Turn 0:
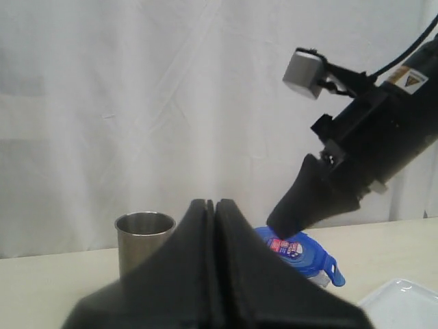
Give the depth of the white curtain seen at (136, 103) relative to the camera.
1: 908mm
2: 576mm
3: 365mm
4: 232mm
2
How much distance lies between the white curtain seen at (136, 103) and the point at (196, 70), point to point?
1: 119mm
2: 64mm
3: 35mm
1
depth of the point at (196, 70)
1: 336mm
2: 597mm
2
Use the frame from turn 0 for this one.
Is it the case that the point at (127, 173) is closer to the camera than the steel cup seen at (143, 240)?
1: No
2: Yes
1
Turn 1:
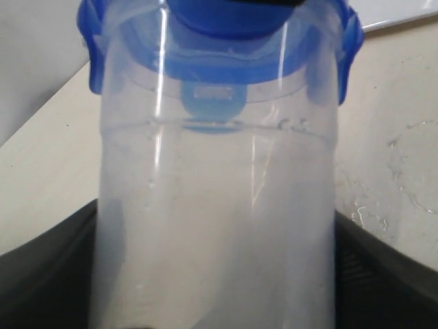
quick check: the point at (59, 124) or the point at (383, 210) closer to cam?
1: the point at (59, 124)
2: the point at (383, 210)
2
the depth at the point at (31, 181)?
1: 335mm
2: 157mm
1
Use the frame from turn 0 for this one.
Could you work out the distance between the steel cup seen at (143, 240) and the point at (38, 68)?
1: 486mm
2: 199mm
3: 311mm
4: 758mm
3
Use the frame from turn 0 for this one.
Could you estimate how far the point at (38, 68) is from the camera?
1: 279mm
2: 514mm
2
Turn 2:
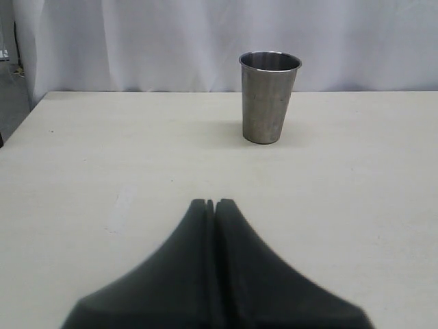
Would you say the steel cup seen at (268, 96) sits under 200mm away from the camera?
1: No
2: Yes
1
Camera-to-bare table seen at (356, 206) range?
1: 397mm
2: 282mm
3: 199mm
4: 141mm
1
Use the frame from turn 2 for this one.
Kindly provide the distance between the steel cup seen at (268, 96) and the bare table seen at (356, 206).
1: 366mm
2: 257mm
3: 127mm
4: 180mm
4
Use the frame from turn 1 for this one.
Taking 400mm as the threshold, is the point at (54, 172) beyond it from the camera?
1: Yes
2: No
2
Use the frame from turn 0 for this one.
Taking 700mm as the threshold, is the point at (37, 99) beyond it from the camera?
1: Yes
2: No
2
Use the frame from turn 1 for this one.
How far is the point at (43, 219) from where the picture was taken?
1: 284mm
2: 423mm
1
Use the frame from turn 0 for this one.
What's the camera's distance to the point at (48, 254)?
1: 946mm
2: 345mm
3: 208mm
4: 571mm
4
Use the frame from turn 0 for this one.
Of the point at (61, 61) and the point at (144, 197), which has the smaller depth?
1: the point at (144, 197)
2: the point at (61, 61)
2
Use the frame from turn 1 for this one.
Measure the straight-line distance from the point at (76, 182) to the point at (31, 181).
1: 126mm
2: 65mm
2
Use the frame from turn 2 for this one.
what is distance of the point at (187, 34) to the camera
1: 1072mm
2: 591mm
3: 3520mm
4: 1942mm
2
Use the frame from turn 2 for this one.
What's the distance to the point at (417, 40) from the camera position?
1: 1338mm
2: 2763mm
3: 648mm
3
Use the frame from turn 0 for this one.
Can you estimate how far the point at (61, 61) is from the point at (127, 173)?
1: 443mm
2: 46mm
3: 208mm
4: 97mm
3
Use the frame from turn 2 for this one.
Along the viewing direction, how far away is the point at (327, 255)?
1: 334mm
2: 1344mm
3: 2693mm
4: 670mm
1
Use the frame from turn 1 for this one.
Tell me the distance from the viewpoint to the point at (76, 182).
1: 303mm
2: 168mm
1
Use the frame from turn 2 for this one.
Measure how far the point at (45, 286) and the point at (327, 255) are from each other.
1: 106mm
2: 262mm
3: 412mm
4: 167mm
2
